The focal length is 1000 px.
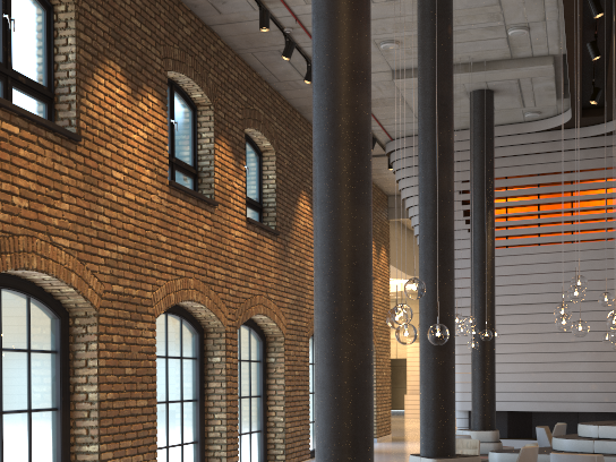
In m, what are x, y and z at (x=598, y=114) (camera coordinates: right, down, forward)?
(4.92, -1.92, 17.63)

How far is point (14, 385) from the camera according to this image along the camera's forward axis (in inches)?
355

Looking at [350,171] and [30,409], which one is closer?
[350,171]

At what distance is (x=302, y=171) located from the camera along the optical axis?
1791 centimetres

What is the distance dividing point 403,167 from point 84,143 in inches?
415

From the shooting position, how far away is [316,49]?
6517 mm

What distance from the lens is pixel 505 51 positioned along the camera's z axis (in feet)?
48.5

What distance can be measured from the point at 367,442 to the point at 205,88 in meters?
8.02

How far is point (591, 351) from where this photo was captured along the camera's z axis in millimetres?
18160

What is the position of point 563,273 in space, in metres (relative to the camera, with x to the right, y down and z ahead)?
(4.59, 0.78, 18.21)

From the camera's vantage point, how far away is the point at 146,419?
1085 cm

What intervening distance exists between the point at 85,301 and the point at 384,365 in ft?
51.2

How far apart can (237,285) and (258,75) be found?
11.2ft

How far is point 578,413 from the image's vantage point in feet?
61.2

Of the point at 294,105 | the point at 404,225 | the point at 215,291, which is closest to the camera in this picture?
the point at 215,291

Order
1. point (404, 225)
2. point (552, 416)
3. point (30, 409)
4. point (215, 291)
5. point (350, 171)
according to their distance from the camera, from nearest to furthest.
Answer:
point (350, 171) → point (30, 409) → point (215, 291) → point (552, 416) → point (404, 225)

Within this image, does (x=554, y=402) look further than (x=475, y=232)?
Yes

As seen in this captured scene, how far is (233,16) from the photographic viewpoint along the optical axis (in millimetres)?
13229

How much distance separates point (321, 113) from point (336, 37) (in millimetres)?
465

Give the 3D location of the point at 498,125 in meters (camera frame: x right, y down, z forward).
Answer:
(3.48, -1.89, 18.90)

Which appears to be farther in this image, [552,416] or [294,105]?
[552,416]

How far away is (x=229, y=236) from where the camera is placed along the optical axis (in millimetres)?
13895

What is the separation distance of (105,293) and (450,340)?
3.59 meters
